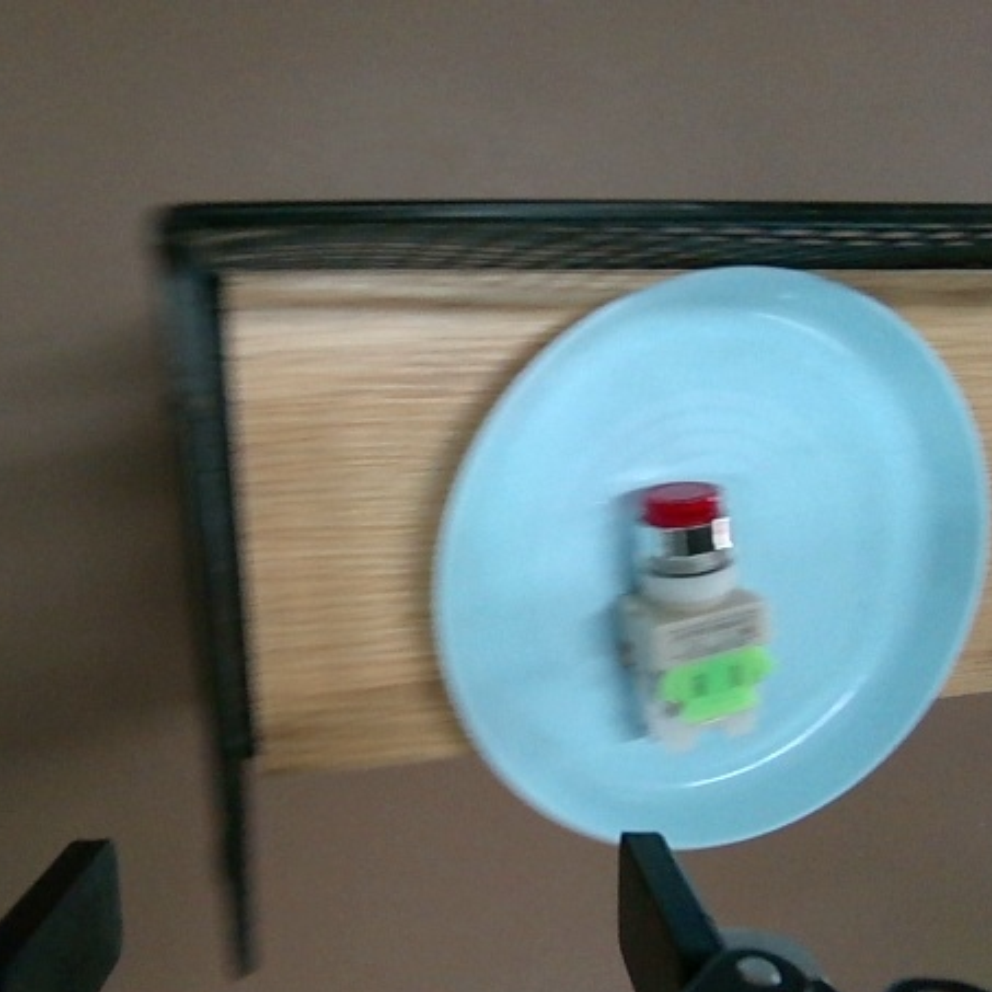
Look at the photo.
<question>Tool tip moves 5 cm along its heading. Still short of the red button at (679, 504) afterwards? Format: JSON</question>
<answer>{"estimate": true}</answer>
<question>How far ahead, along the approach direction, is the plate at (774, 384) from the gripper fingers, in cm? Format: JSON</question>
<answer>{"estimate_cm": 12}</answer>
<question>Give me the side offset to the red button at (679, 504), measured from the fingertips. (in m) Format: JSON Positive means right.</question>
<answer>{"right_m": 0.09}</answer>
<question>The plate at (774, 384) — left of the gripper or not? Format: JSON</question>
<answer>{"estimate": false}</answer>
